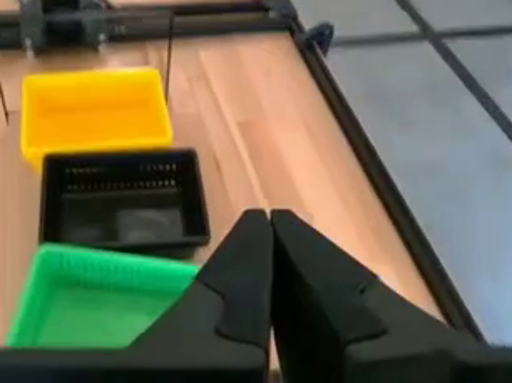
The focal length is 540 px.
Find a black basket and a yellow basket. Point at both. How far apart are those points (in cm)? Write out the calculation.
Black basket: pixel (121, 196), depth ~ 59.0 cm
Yellow basket: pixel (96, 111), depth ~ 64.2 cm
Offset across the image ~ 10.4 cm
Depth offset = 64.2 - 59.0 = 5.2 cm
Total distance = sqrt(offset across the image**2 + depth offset**2) = sqrt(10.4**2 + 5.2**2) = 11.6 cm
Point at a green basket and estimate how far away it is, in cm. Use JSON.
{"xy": [99, 293], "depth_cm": 52.2}
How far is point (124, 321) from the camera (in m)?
0.507
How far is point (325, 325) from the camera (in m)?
0.065
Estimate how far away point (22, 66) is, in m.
0.786
